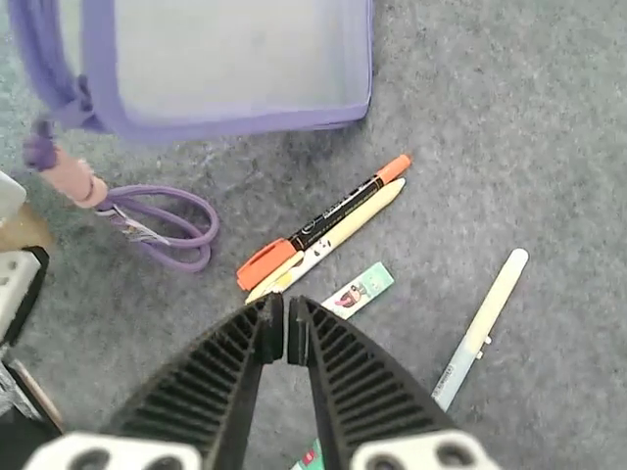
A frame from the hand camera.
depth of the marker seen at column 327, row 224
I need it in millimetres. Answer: ~285mm
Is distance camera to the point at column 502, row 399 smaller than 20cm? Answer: no
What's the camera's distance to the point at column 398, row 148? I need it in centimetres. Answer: ~31.1cm
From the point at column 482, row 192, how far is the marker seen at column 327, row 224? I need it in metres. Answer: ~0.118m
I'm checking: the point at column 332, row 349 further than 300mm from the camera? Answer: no
